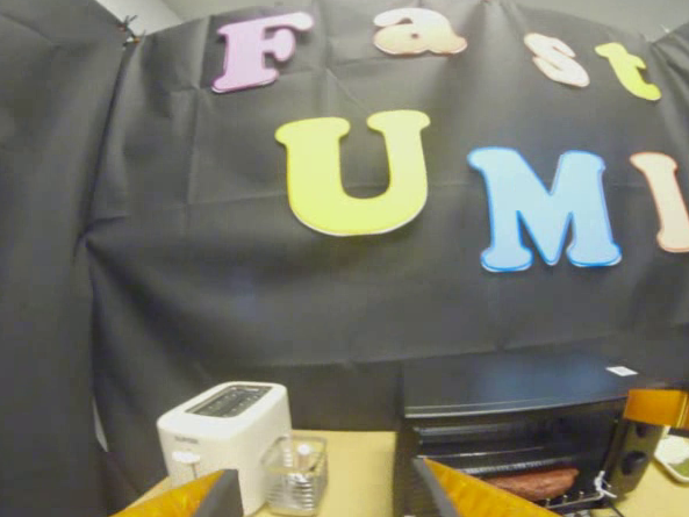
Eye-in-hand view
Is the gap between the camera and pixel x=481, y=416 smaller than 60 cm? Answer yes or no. Yes.
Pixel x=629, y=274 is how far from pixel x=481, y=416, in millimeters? 667 mm.
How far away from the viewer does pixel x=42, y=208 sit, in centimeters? 62.7 cm.
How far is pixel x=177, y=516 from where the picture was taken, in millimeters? 85 mm.
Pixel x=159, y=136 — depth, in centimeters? 89.3 cm.
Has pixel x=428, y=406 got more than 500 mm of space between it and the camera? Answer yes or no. No.
